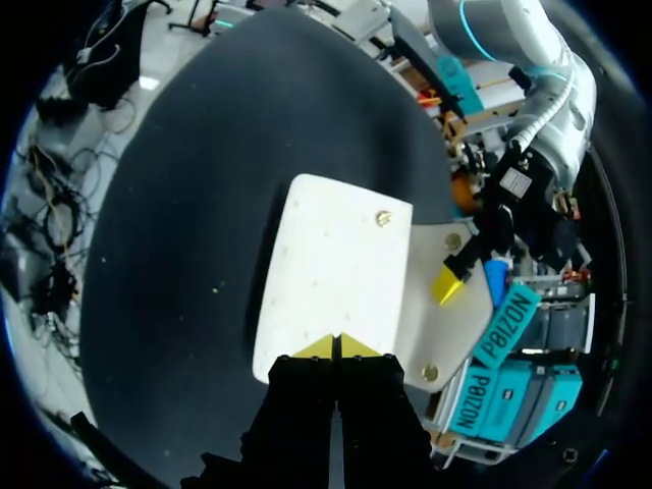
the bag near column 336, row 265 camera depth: 0.187 meters
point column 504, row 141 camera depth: 2.245 meters
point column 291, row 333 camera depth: 0.174 meters
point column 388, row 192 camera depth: 0.369 meters
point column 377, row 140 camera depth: 0.365 meters
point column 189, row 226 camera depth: 0.174 meters
